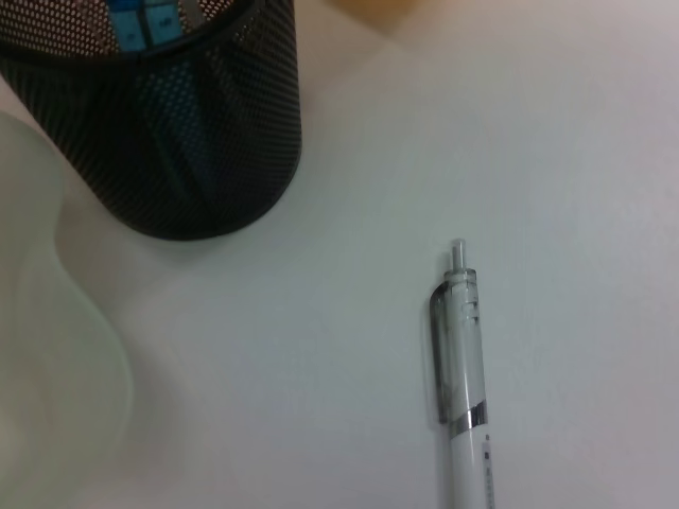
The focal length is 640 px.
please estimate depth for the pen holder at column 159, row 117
It's roughly 157 mm from the lens.

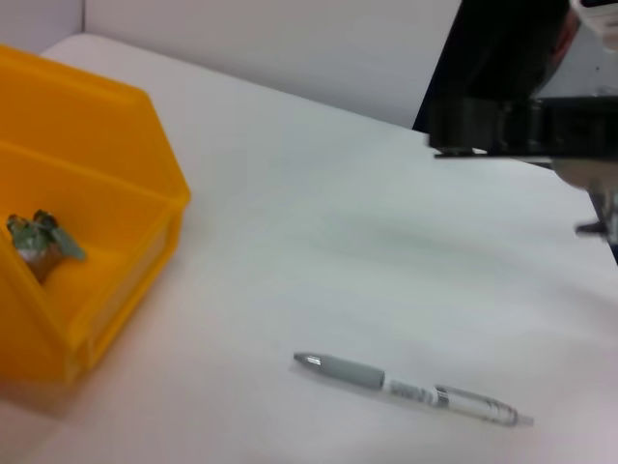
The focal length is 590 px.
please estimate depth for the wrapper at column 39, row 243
It's roughly 365 mm from the lens.

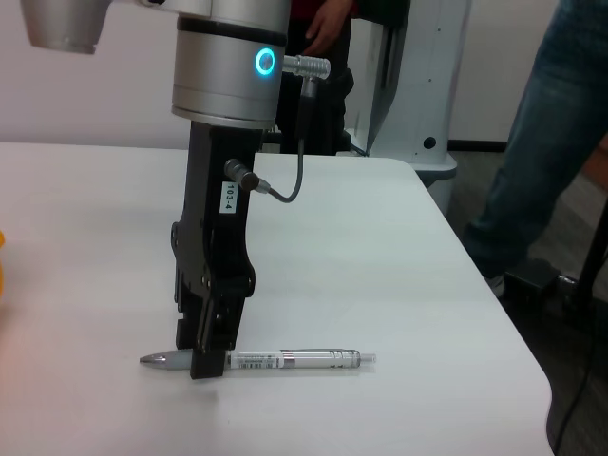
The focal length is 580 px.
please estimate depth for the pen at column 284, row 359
It's roughly 379 mm from the lens.

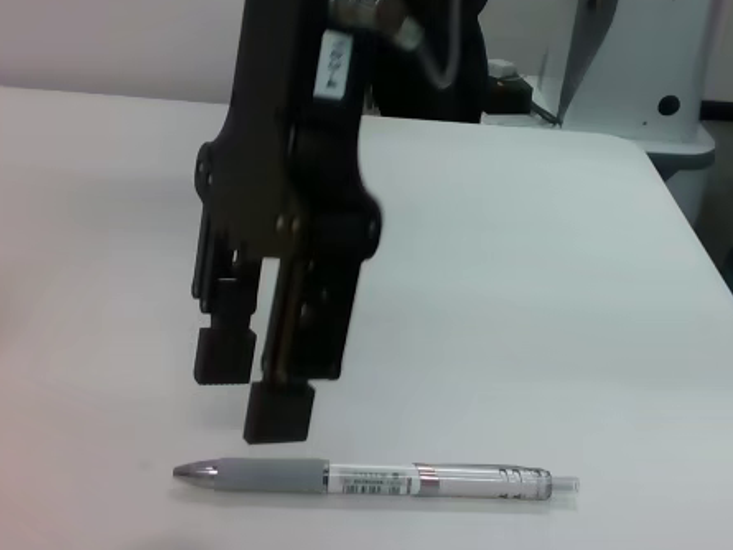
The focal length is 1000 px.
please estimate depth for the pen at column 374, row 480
It's roughly 382 mm from the lens.

